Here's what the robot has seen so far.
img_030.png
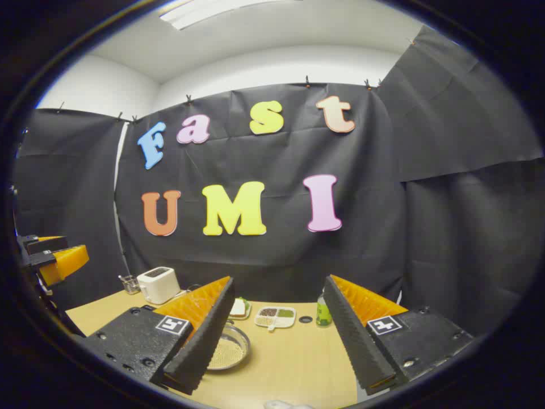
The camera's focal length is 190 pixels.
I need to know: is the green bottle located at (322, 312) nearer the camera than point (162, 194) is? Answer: yep
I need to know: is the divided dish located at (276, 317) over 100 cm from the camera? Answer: nope
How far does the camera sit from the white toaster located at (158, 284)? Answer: ~67.2 cm
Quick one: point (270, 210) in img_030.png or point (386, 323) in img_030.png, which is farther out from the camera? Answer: point (270, 210) in img_030.png
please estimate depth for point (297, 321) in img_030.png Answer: ~57.9 cm
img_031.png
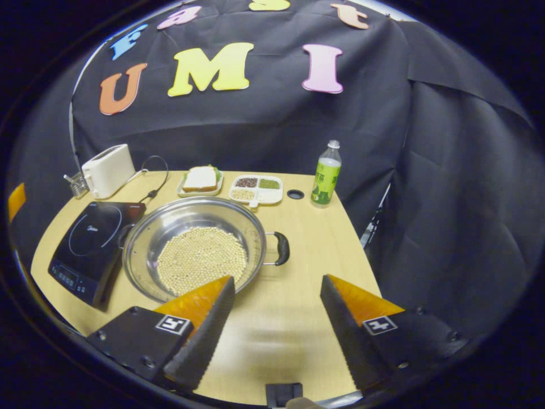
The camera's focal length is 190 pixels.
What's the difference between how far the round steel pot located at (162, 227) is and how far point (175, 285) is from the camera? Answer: ~9.0 cm
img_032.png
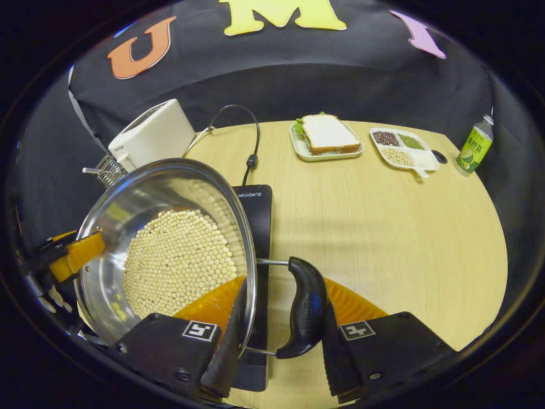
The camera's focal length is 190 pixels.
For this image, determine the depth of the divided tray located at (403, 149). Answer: ~32.9 cm
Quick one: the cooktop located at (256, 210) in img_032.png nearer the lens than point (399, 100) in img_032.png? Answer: yep
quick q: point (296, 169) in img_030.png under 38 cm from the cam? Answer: nope
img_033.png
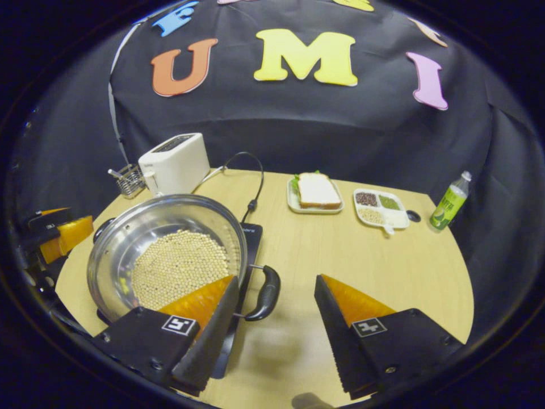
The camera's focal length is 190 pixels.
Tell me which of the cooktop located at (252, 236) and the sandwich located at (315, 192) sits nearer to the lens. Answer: the cooktop
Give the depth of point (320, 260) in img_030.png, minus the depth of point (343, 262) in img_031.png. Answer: 48.5 cm
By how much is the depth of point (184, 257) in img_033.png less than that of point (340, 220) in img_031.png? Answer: 22.1 cm
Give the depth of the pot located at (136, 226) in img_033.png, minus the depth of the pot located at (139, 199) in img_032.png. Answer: 5.1 cm
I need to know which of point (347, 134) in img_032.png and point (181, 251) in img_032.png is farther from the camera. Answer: point (347, 134) in img_032.png
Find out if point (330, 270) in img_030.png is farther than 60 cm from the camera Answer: yep
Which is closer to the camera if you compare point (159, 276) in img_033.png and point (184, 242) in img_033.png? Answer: point (159, 276) in img_033.png
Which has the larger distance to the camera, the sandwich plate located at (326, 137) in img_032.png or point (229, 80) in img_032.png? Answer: point (229, 80) in img_032.png
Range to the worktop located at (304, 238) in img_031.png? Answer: ~41.2 cm
